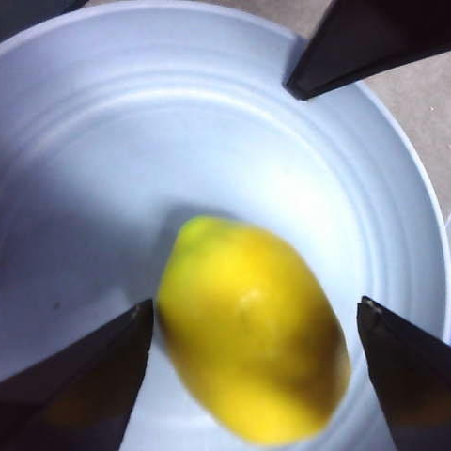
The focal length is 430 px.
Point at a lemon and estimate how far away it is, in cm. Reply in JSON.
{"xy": [250, 343], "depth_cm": 12.4}
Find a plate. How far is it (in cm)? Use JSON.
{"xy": [63, 141], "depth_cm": 19.5}
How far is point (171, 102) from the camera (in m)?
0.20
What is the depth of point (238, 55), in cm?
19.5
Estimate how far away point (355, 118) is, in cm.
20.2
